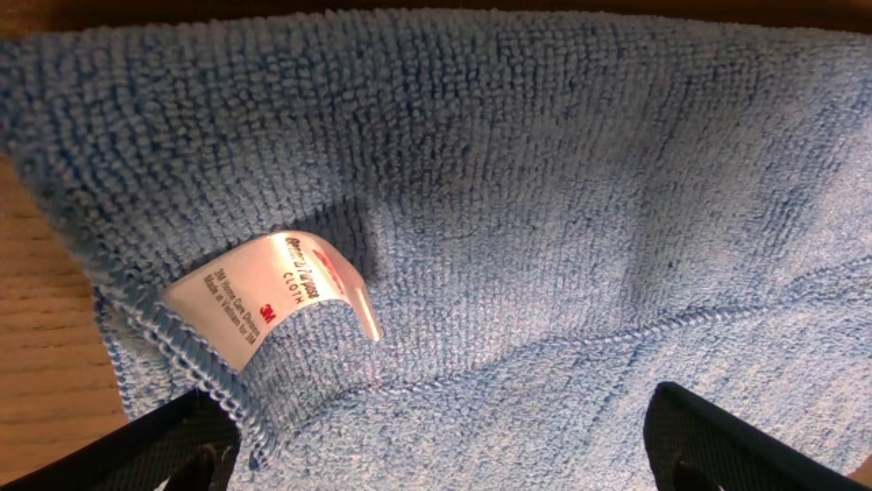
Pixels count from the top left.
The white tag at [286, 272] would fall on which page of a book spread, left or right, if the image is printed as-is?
left
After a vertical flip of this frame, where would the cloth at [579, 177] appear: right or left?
right
